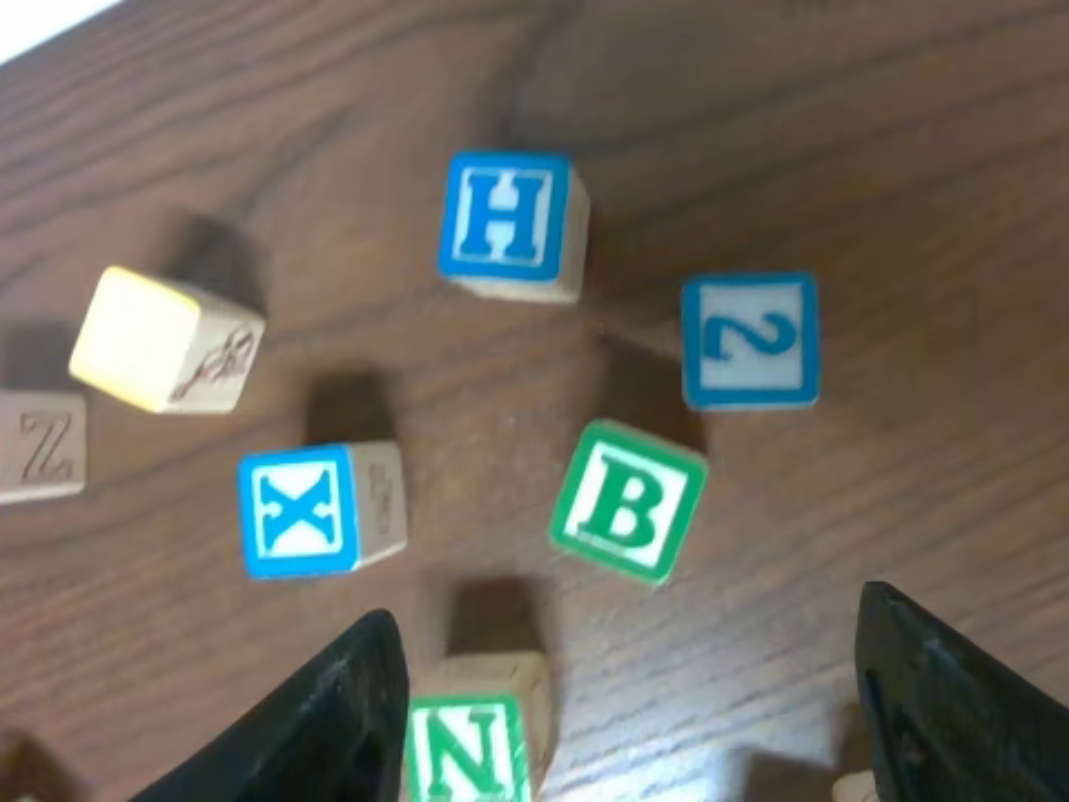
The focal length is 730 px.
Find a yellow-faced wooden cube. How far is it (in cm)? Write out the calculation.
Position in the image: (168, 341)
Edges: (143, 409), (189, 286)
Size in the image = √((189 - 143)² + (409 - 286)²) = 131 px
True size ≈ 3.4 cm
Depth = focal length × true size / size in the image = 730 × 3.4 / 131 = 18.9 cm
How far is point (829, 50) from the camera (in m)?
0.20
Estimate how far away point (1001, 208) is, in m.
0.19
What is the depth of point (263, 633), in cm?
21.1
